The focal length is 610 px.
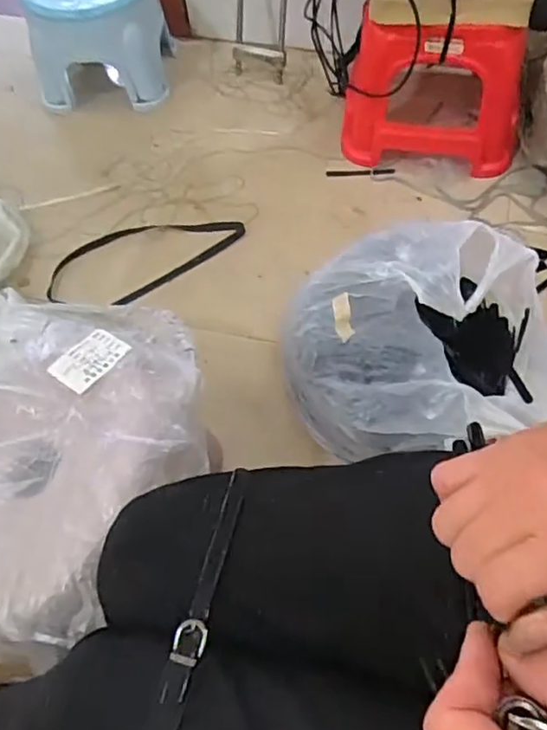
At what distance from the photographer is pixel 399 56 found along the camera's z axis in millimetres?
950

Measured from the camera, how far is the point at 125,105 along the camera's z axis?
1.222 metres

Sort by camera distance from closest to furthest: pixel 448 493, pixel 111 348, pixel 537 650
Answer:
1. pixel 537 650
2. pixel 448 493
3. pixel 111 348

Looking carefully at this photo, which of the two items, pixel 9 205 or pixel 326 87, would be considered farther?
pixel 326 87

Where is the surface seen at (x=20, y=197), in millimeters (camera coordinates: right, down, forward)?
(-454, -305, 1117)

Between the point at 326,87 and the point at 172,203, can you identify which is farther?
the point at 326,87

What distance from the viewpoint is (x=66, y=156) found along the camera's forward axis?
1.160 m

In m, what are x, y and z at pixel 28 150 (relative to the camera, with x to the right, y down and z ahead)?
(-0.464, -0.411, 1.171)

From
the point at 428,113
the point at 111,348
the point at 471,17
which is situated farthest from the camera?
the point at 428,113

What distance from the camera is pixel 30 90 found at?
49.31 inches

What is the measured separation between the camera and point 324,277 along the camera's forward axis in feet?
2.238

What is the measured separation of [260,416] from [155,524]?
418 mm

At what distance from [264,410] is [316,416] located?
0.121 metres

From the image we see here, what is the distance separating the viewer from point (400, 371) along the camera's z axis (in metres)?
0.669

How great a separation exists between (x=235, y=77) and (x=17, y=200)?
0.512 meters

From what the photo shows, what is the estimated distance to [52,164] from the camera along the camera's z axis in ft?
3.841

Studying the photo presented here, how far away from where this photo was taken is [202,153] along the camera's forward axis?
1.141 metres

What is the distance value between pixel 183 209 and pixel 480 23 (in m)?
0.568

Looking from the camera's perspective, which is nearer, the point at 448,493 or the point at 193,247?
the point at 448,493

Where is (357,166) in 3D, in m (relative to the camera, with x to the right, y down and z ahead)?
(0.156, -0.370, 1.106)

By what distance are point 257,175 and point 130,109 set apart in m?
0.324

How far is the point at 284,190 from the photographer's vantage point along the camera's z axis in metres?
1.093

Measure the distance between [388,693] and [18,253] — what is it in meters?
0.868
